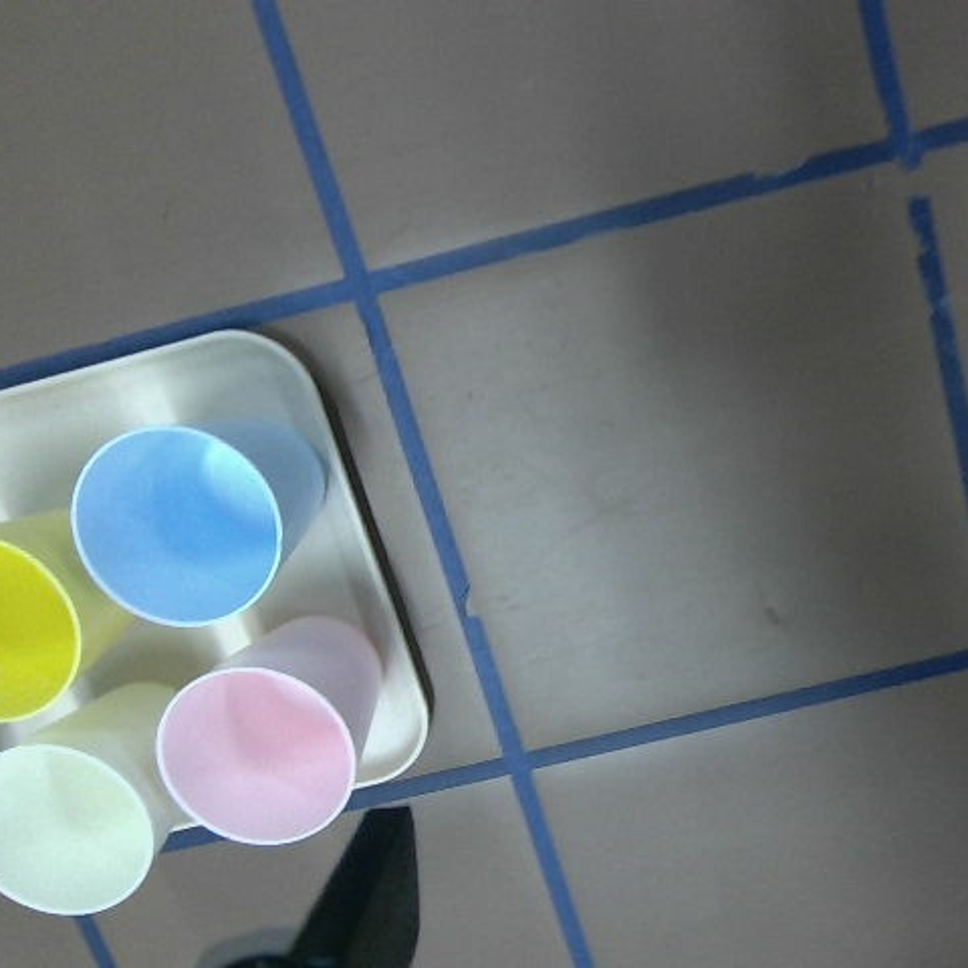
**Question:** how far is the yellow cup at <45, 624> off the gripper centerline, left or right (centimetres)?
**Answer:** Left 23.7cm

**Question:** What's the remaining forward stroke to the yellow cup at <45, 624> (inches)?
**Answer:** 7.8in

